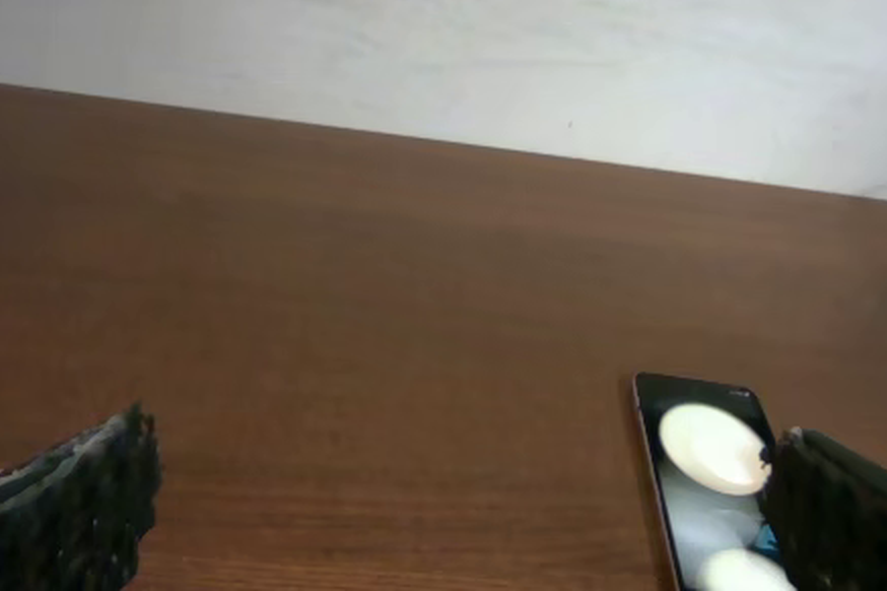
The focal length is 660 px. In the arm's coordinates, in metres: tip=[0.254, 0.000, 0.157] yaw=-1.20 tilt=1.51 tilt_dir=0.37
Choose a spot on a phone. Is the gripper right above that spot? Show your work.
Phone: pixel (707, 435)
Spot straight below the gripper: below the image
Error right in the image ~ 0.141 m
Error up in the image ~ 0.174 m
Image right, in the arm's axes = (cos(yaw), sin(yaw)) = (cos(-1.20), sin(-1.20)) = (0.362, -0.932)
Image up, in the arm's axes = (-sin(yaw), cos(yaw)) = (0.932, 0.362)
Move = error right * image right + error up * image up = 0.141 * (0.362, -0.932) + 0.174 * (0.932, 0.362) = (0.213, -0.068) m
Goal = tip + move = (0.254, 0.000) + (0.213, -0.068) = (0.467, -0.068) m
Length of the move = sqrt(0.213**2 + (-0.068)**2) = 0.224 m
Lined up (within 0.02 m)? 0.224 >= 0.02, so no
